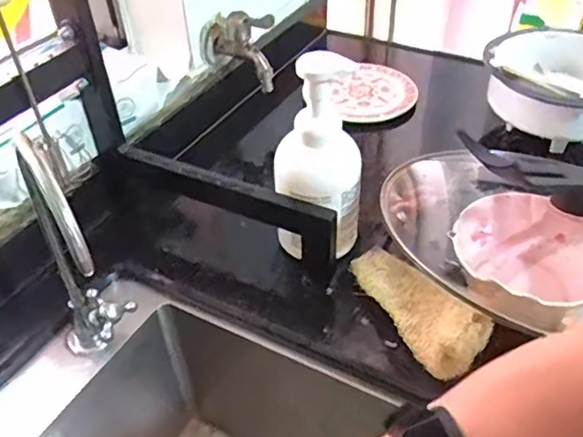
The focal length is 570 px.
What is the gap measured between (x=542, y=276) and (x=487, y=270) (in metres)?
0.06

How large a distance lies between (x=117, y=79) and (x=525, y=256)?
464 mm

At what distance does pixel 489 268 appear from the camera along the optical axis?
0.55m

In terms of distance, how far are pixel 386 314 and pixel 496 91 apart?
1.102 ft

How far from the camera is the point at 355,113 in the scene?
0.78m

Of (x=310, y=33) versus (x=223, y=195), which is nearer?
(x=223, y=195)

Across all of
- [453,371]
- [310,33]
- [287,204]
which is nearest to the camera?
[453,371]

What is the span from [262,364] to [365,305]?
0.577 ft

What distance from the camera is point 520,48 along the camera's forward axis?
71.5 cm

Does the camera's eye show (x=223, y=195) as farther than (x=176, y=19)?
No

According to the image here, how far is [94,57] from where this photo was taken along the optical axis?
20.63 inches

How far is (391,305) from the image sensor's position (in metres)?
0.52

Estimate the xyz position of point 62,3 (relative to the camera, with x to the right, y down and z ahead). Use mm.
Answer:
(-195, -184, 494)

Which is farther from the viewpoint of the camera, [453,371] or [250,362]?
[250,362]

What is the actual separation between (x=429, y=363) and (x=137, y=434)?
1.190 feet

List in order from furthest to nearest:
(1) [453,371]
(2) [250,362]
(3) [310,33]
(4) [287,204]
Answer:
(3) [310,33] > (2) [250,362] > (4) [287,204] > (1) [453,371]

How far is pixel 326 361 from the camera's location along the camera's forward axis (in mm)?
507

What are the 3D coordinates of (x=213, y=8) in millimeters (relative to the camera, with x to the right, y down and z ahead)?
(-261, -705, 1933)

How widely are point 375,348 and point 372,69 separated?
0.50 metres

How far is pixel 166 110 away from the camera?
0.69 m

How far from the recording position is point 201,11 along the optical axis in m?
1.95

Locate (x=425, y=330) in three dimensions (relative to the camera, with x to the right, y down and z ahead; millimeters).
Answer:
(114, 95, 480)

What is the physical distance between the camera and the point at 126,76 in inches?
24.39
